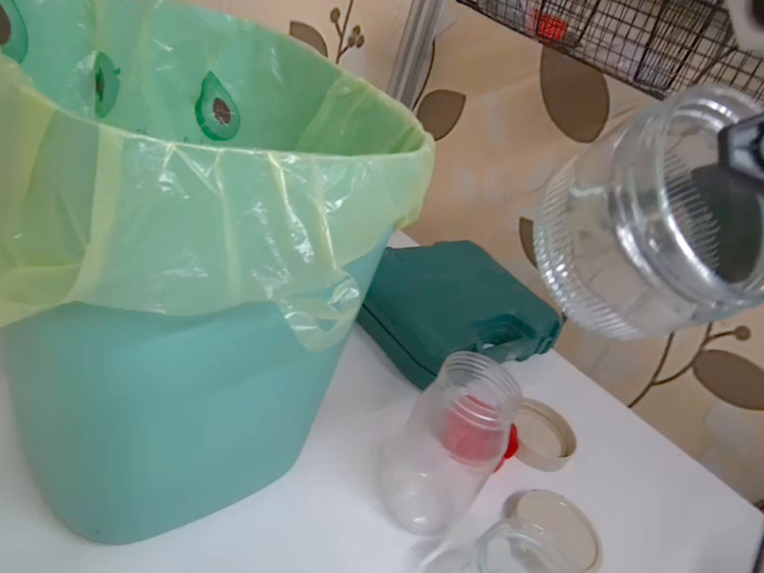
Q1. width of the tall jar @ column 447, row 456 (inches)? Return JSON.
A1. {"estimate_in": 2.8}

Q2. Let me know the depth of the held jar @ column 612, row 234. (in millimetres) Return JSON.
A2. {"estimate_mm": 197}

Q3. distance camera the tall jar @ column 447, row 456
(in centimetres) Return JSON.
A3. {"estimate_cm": 37.9}

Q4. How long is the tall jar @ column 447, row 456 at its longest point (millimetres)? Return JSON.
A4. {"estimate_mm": 144}

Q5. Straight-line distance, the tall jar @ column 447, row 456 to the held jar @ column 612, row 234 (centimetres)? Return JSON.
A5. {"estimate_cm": 21.9}

